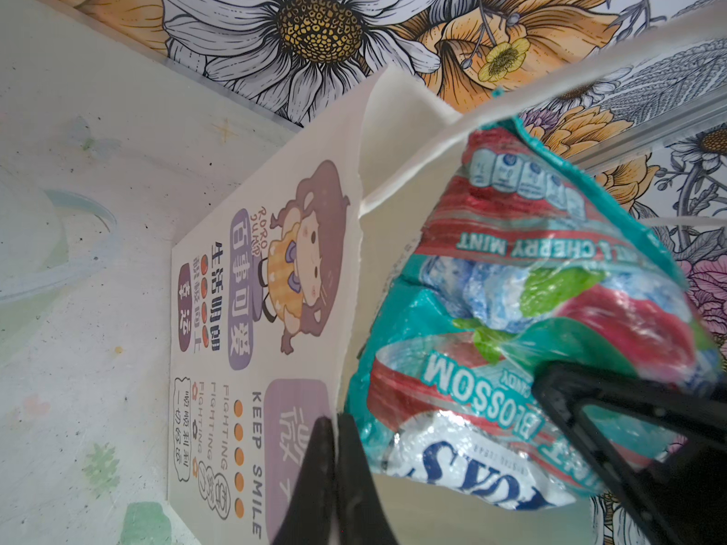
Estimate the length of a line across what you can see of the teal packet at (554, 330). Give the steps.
True size ≈ 11.8 cm
Edges: (468, 493), (620, 207)
Size in pixels = √((620 − 468)² + (493 − 207)²) = 324 px
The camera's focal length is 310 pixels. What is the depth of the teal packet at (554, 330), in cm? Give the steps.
Depth = focal length × true size / size in pixels = 310 × 11.8 / 324 = 11.3 cm
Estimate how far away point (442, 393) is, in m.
0.110
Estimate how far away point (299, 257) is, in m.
0.124
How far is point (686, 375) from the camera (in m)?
0.106
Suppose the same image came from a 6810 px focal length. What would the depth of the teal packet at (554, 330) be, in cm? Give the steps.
Depth = focal length × true size / size in pixels = 6810 × 11.8 / 324 = 248.0 cm
